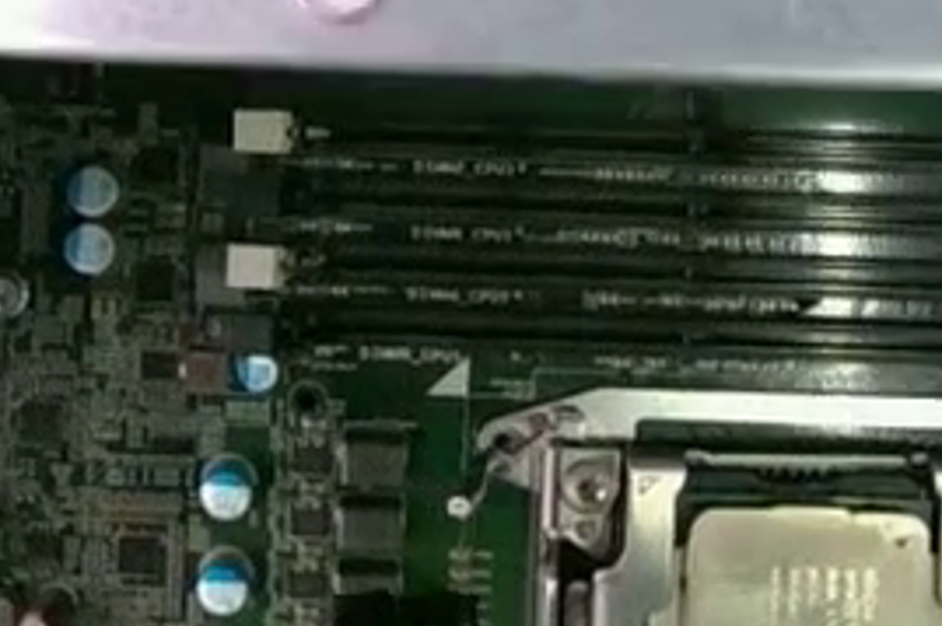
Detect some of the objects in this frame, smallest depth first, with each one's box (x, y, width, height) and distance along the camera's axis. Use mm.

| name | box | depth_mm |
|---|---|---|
| blue capacitor | [193, 549, 63, 70] | 216 |
| blue capacitor | [196, 455, 63, 70] | 217 |
| blue capacitor | [63, 220, 53, 60] | 218 |
| blue capacitor | [63, 164, 60, 56] | 218 |

